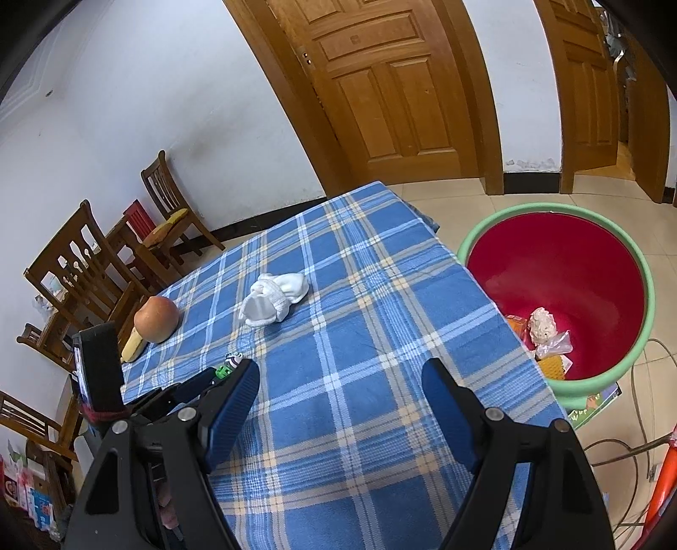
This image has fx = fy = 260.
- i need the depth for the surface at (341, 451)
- about 15.9 centimeters
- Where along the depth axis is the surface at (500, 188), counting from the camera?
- about 106.6 centimeters
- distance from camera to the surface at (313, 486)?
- about 14.6 centimeters
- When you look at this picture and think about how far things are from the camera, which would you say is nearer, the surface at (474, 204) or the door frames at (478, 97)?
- the door frames at (478, 97)
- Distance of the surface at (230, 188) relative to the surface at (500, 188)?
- about 162.8 centimeters
